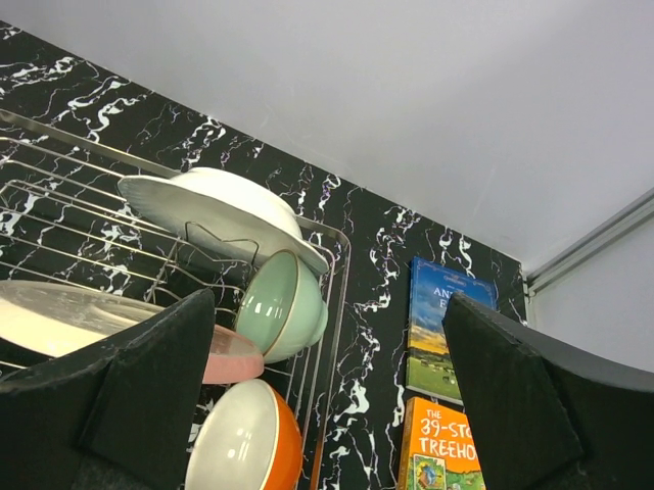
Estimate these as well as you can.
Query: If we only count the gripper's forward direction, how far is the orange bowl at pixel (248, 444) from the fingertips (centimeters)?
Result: 0.8 cm.
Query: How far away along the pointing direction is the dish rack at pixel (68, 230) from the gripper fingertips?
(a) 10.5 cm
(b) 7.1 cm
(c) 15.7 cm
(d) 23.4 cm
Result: (d)
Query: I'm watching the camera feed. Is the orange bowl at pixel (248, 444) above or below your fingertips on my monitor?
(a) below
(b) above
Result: (a)
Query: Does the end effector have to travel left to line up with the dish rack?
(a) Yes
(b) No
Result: (a)
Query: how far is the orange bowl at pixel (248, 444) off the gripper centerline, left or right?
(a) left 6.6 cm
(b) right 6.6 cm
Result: (a)
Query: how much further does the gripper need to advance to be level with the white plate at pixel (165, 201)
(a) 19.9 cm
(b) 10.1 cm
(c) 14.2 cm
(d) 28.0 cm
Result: (a)
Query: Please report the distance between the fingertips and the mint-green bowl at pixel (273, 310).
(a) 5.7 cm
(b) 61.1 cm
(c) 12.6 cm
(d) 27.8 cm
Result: (d)
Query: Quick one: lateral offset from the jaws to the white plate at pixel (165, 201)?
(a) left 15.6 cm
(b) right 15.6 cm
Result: (a)
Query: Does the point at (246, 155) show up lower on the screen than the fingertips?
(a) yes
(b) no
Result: (b)
